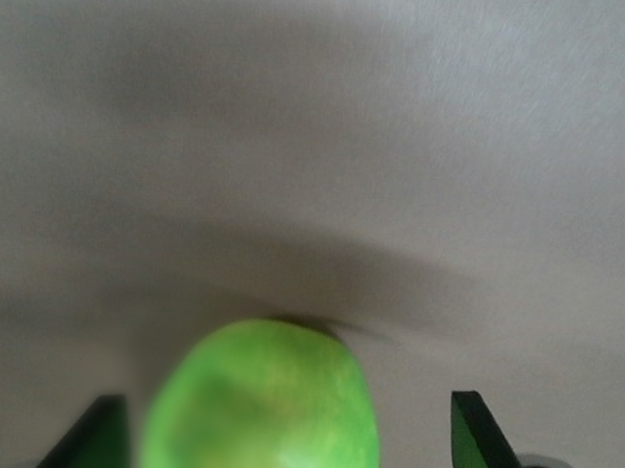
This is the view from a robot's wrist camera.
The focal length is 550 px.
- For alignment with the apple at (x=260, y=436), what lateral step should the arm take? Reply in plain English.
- Something like 0.8 centimetres left.
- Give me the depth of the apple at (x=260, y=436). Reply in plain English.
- I'd say 15.3 centimetres.
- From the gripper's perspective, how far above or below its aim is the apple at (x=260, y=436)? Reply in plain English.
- Should be 0.4 centimetres down.
